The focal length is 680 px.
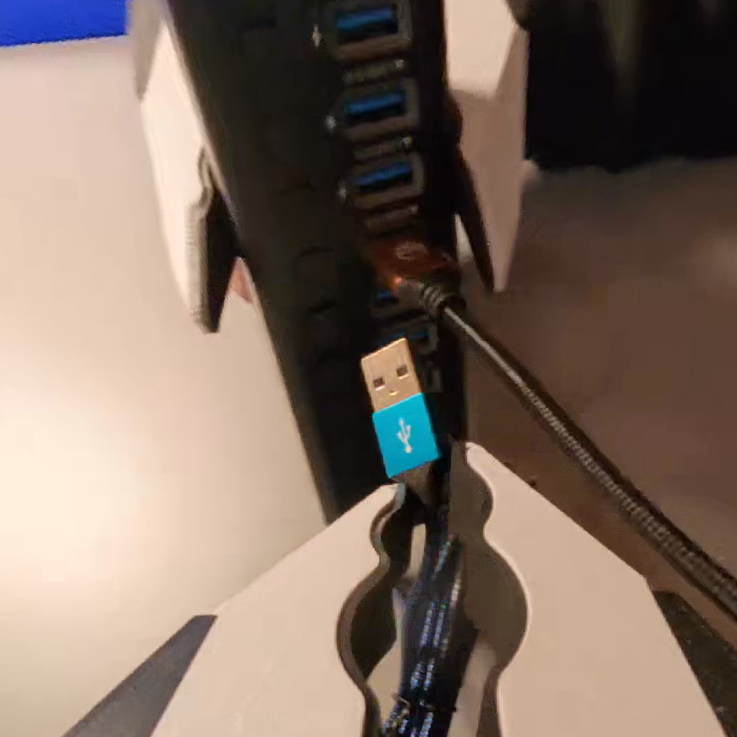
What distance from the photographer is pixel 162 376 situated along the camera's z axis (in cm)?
31.8

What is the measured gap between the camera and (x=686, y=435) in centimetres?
27.6

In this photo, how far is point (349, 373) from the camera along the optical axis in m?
0.176

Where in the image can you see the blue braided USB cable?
(427, 663)

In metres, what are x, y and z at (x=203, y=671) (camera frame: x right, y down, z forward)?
(-0.021, 0.038, 0.080)

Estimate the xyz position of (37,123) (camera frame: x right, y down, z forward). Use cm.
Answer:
(-18.0, -12.5, 44.2)

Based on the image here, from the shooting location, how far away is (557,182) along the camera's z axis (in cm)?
38.3

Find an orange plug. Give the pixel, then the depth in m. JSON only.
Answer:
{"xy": [408, 264], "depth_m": 0.152}

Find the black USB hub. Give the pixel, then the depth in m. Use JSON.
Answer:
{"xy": [289, 82], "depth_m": 0.144}

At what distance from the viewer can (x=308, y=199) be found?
15.5cm

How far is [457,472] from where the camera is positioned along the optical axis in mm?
135

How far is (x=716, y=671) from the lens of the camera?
74mm

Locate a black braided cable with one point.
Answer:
[624, 506]

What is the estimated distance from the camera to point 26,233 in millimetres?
384
